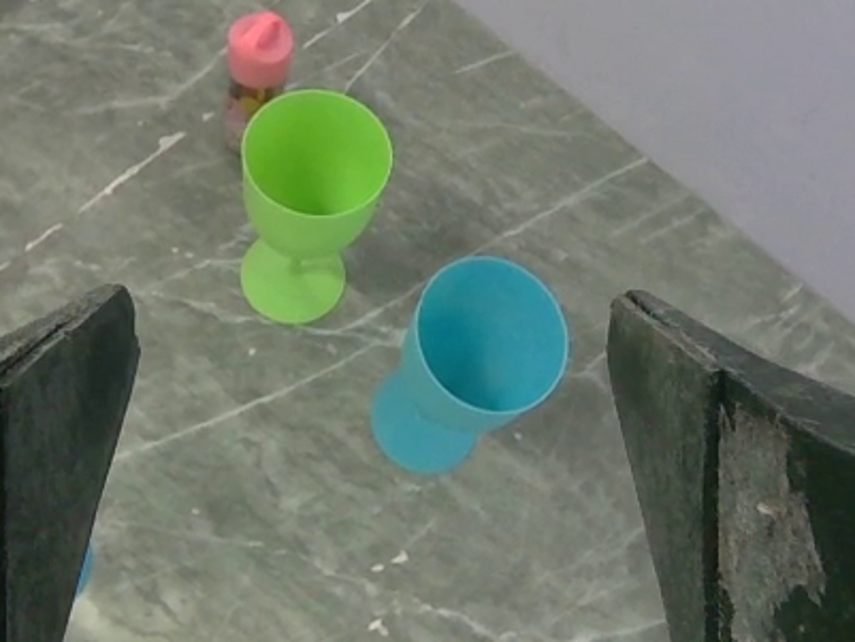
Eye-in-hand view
Is 90 centimetres more than the distance from the fingertips to the small pink-capped bottle seen at 263,37? -> yes
What is the fingertip distance to the cup seen at 485,346? -> ~35.4 centimetres
